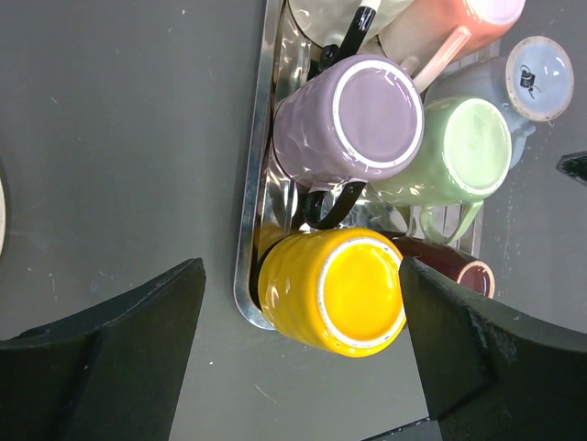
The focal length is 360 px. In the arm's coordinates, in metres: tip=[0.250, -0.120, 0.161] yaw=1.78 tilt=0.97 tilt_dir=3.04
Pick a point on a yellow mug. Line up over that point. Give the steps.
Yellow mug: pixel (353, 288)
Spot straight below the gripper: (227, 250)
Offset right in the image: about 0.062 m
Offset up in the image: about -0.021 m
Image right, in the arm's axes = (cos(yaw), sin(yaw)) = (cos(1.78), sin(1.78)) = (-0.208, 0.978)
Image up, in the arm's axes = (-sin(yaw), cos(yaw)) = (-0.978, -0.208)
Move = offset right * image right + offset up * image up = 0.062 * (-0.208, 0.978) + (-0.021) * (-0.978, -0.208) = (0.008, 0.065) m
New position = tip + move = (0.250, -0.120) + (0.008, 0.065) = (0.258, -0.055) m
Distance to move = sqrt(0.008^2 + 0.065^2) = 0.065 m
Lined up before moving (within 0.02 m)? 0.065 >= 0.02, so no
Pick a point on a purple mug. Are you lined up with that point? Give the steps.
Purple mug: pixel (362, 119)
Spot straight below the gripper: (227, 250)
Offset right in the image: about 0.068 m
Offset up in the image: about 0.087 m
Image right, in the arm's axes = (cos(yaw), sin(yaw)) = (cos(1.78), sin(1.78)) = (-0.208, 0.978)
Image up, in the arm's axes = (-sin(yaw), cos(yaw)) = (-0.978, -0.208)
Move = offset right * image right + offset up * image up = 0.068 * (-0.208, 0.978) + 0.087 * (-0.978, -0.208) = (-0.099, 0.048) m
New position = tip + move = (0.250, -0.120) + (-0.099, 0.048) = (0.151, -0.072) m
Distance to move = sqrt((-0.099)^2 + 0.048^2) = 0.110 m
Lined up (within 0.02 m)? 0.110 >= 0.02, so no
